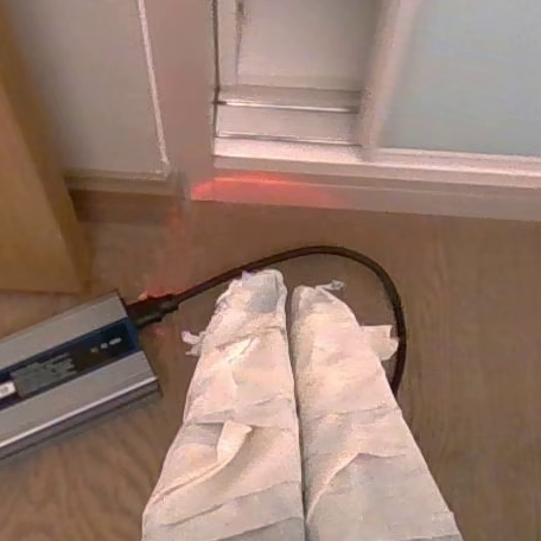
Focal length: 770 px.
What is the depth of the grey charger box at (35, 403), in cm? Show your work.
Physical span: about 11.3 cm
Edge pixels: (8, 337), (51, 441)
Span in pixels = sqrt((51 - 8)^2 + (441 - 337)^2) = 113 px
Distance from the camera = focal length * physical span / span in pixels = 770 * 11.3 / 113 = 77.0 cm
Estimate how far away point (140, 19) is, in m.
0.64
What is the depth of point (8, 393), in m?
0.74
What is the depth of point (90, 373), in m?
0.74
